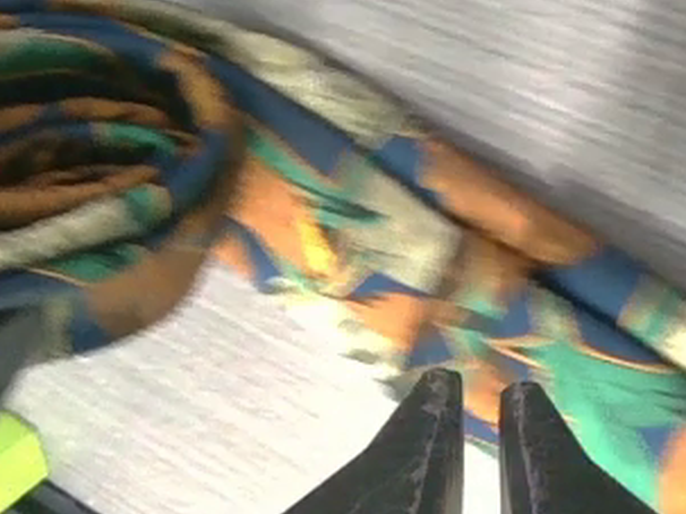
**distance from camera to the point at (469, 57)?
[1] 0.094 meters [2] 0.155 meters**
2

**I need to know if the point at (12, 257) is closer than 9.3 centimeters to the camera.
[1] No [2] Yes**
1

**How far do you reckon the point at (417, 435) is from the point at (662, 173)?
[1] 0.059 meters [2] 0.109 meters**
1

